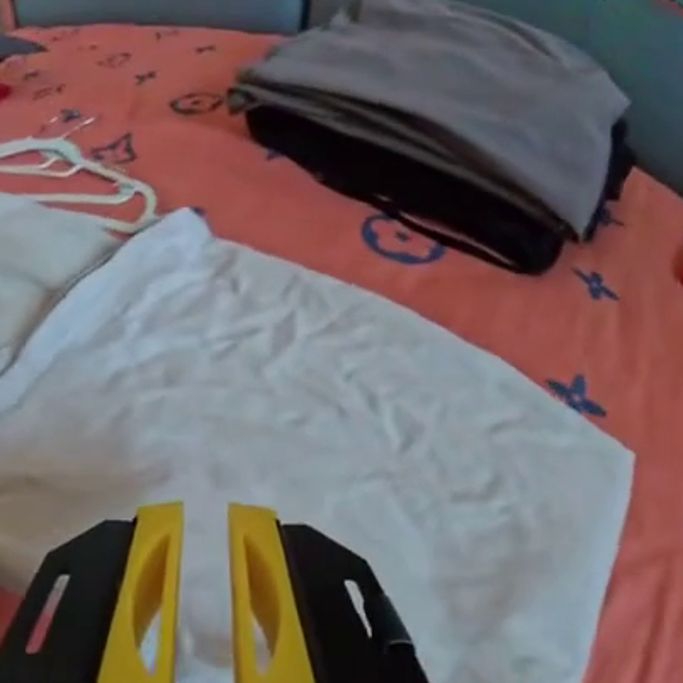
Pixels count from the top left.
[INFO] distance from camera to pixel <77, 315>: 27cm
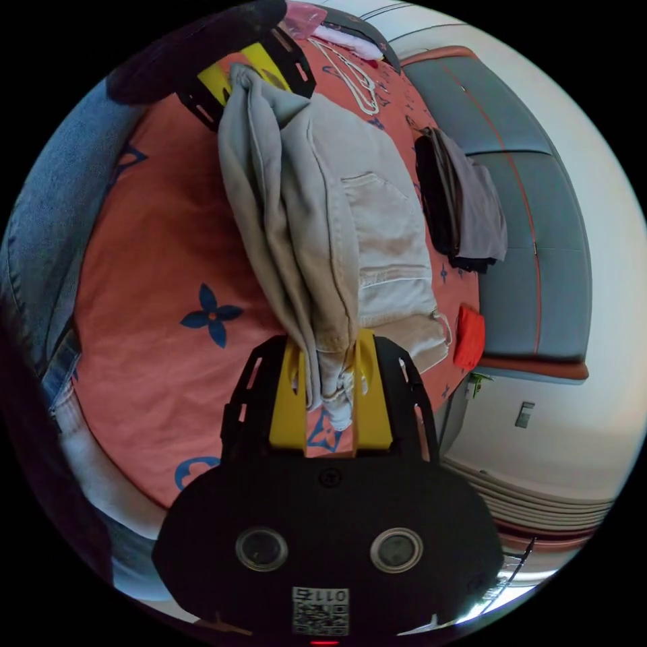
[INFO] distance from camera to pixel <196, 375>: 13cm
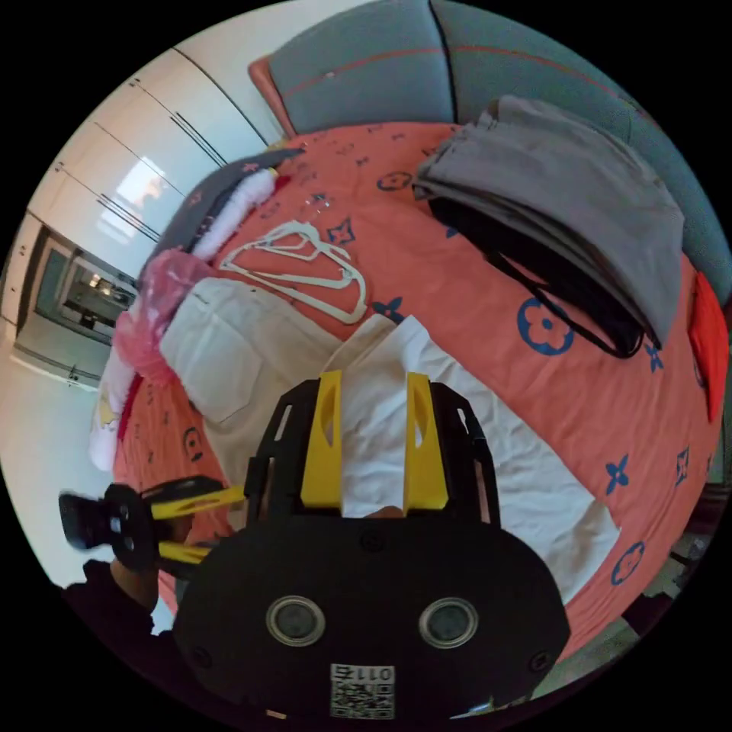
[INFO] distance from camera to pixel <323, 447>: 7cm
